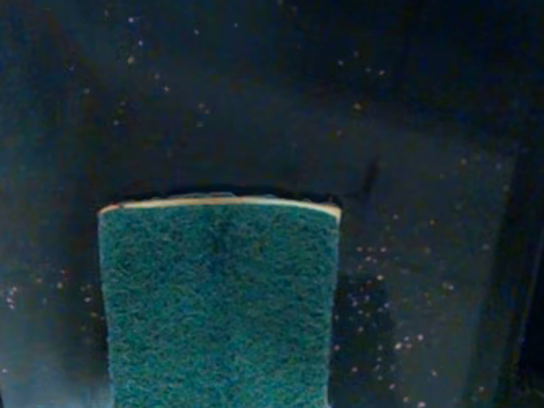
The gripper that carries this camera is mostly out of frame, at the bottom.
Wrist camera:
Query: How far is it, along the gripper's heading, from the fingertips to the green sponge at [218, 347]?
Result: About 1.2 in, forward only.
